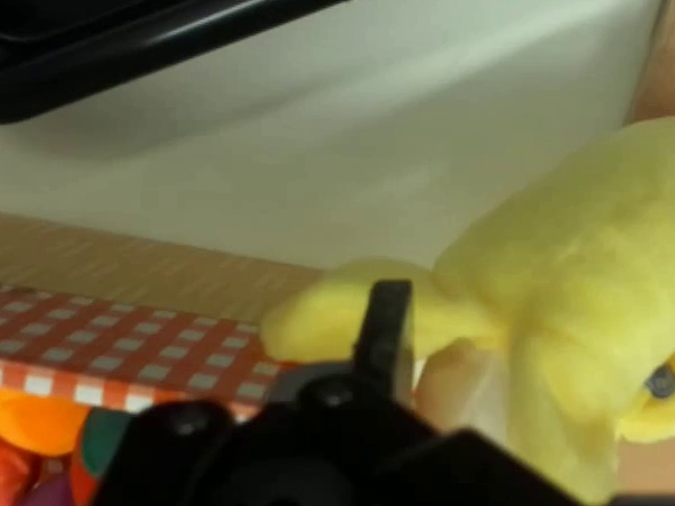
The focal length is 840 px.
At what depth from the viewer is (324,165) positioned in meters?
0.260

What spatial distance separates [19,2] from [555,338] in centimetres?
18.5

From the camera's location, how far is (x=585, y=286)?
17.0 centimetres

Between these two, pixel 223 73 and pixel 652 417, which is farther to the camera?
pixel 223 73

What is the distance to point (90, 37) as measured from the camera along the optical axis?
0.235 metres

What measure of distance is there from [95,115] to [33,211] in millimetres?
43

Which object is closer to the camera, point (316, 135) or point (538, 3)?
point (538, 3)

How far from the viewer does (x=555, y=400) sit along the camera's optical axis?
16.6 cm

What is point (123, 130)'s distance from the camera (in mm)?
271

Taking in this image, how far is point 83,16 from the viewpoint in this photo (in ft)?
0.835

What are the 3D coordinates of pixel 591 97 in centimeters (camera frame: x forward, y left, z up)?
(23.0, -7.2, 4.4)

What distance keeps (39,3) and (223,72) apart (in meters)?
0.055

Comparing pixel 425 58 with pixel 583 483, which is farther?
pixel 425 58

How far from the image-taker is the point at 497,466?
9.3cm

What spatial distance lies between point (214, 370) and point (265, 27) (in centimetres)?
9.4

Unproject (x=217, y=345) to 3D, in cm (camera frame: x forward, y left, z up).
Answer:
(19.4, 2.6, -2.0)

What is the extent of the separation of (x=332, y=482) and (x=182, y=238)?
0.590 feet

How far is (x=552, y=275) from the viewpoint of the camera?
0.174m

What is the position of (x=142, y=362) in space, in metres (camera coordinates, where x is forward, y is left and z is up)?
(0.179, 0.038, -0.022)

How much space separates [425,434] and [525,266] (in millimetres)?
78

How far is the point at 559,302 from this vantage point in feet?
0.560

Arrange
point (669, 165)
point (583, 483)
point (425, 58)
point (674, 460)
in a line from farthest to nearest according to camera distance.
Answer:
point (674, 460) > point (425, 58) > point (669, 165) > point (583, 483)

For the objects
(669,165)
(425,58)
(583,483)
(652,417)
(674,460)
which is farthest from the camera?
(674,460)
